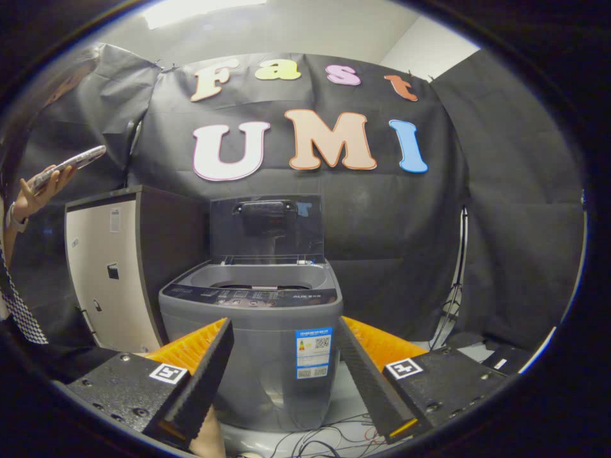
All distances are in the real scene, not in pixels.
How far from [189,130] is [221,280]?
0.639 metres

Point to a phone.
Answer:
(75, 161)

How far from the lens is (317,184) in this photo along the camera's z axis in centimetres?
66.5

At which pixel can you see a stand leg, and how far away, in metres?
(453, 299), 0.903 metres

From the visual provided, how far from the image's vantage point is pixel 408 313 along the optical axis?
75.5 centimetres

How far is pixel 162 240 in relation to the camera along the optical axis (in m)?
0.349

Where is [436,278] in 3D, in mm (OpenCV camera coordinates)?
(580, 237, 764)

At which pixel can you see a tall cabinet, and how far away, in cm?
(120, 267), 27.1 cm

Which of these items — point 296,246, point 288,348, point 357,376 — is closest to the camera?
point 357,376

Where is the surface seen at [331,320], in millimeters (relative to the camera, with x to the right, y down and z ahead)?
(42, 156, 284)

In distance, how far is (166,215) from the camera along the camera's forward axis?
1.203ft

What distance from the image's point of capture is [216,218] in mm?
590

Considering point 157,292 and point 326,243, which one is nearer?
point 157,292

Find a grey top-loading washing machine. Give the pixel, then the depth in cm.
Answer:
(256, 338), 27.1 cm

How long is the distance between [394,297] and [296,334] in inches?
23.50

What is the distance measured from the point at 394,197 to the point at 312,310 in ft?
1.914

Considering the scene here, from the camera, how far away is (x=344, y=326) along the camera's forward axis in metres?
0.124

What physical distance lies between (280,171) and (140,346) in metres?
0.697

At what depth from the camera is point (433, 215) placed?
2.351 feet

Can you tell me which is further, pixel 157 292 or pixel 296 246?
pixel 296 246

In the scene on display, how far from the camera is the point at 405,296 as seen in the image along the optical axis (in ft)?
2.431
